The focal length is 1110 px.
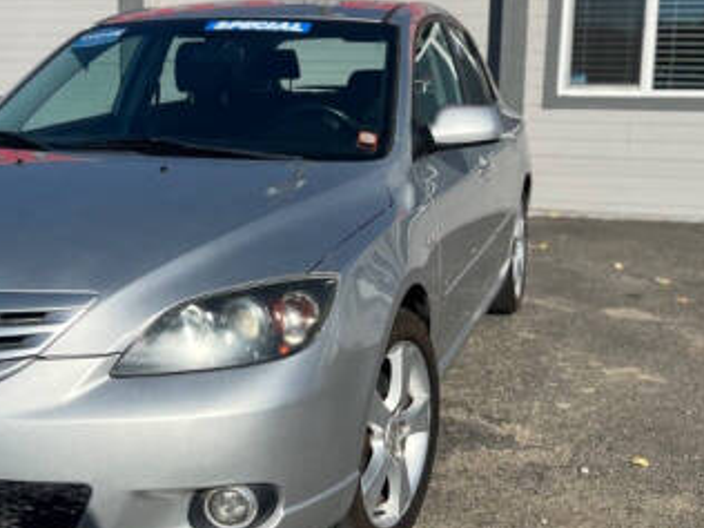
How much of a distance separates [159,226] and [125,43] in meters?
1.74

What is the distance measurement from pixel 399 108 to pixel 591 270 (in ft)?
14.3

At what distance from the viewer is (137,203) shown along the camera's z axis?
307 cm

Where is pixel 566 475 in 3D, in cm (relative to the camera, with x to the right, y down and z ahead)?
(76, 76, 411)

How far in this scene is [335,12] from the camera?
4.36 metres

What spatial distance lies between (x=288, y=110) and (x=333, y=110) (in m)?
0.16

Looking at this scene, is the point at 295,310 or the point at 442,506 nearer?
the point at 295,310

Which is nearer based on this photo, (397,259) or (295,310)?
(295,310)

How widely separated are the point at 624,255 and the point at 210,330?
636 centimetres

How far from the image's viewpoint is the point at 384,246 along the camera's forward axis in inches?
125

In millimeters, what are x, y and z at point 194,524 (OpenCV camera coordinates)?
(-371, 616, 2603)

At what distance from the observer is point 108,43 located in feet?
14.5

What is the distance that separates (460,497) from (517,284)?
8.64 feet

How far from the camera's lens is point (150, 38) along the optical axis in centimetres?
435

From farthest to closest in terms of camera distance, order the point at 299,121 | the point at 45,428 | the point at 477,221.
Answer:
the point at 477,221 → the point at 299,121 → the point at 45,428

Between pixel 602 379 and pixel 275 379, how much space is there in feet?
9.92

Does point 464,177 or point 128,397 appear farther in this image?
point 464,177

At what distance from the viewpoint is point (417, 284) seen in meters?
3.42

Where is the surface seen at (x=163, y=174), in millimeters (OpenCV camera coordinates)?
(-577, -273, 3354)

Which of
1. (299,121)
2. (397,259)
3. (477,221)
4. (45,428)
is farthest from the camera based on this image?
(477,221)

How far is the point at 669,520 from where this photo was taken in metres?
3.78

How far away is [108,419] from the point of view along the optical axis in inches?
97.2

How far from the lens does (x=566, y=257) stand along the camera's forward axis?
329 inches
